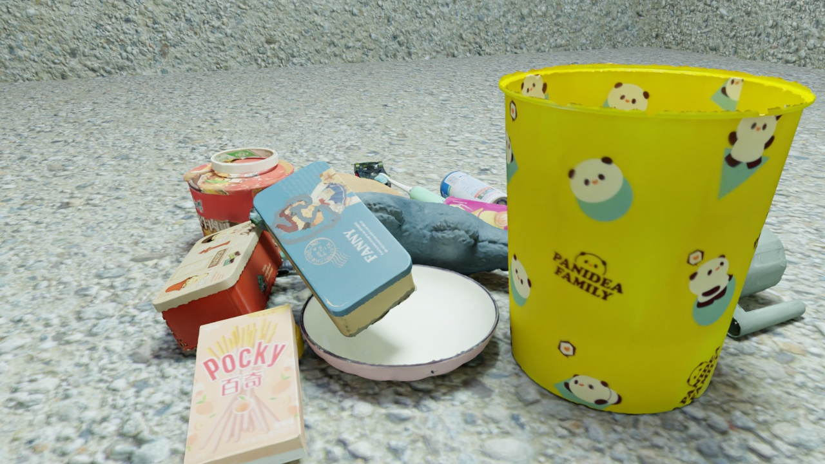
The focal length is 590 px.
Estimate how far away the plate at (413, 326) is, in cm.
58.2
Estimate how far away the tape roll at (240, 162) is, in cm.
78.0
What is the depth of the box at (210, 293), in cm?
62.8
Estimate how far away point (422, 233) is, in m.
0.64
